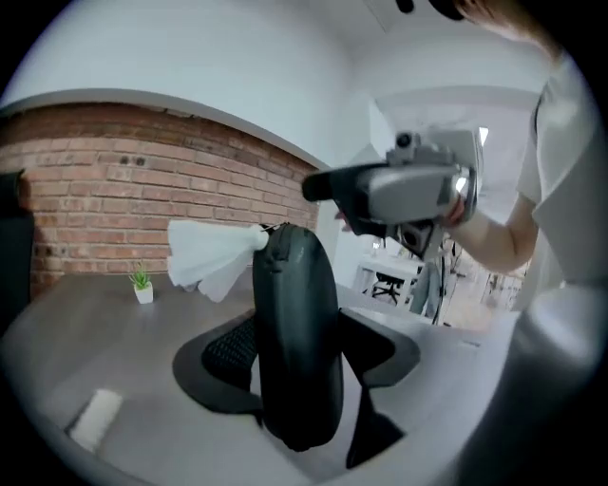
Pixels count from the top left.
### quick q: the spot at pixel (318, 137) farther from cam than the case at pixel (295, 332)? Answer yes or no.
yes

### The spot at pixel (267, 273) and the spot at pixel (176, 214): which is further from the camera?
the spot at pixel (176, 214)

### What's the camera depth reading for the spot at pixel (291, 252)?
96 millimetres

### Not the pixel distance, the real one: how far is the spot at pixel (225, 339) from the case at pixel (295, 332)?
44 millimetres

